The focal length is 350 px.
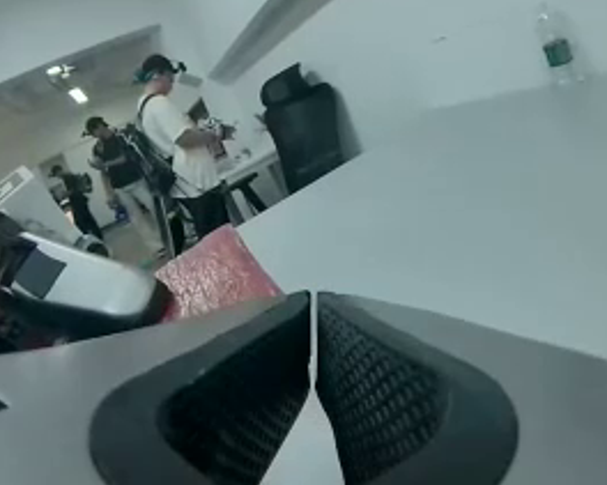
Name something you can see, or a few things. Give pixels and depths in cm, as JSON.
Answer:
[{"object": "meat", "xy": [219, 274], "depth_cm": 15.0}]

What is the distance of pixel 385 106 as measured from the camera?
1348mm

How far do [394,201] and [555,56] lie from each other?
1.839ft

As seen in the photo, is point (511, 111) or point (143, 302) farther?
point (511, 111)

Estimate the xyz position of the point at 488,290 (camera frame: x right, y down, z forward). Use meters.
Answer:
(0.180, 0.055, 0.330)

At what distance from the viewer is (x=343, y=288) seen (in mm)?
463

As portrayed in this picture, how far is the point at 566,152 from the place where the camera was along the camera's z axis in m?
0.448

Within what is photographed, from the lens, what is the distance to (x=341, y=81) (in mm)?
1487

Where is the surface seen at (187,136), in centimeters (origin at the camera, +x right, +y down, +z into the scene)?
(-67.0, -57.4, 186.2)

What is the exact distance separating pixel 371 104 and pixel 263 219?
33.33 inches

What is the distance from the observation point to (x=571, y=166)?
0.413 m

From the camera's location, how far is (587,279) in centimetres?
26.9

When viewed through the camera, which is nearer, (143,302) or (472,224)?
(143,302)

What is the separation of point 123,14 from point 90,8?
0.287m

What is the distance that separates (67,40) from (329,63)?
234.7 centimetres

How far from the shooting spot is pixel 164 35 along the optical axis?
2542mm

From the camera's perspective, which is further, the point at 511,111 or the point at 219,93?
the point at 219,93

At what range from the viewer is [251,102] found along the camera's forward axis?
8.074 ft
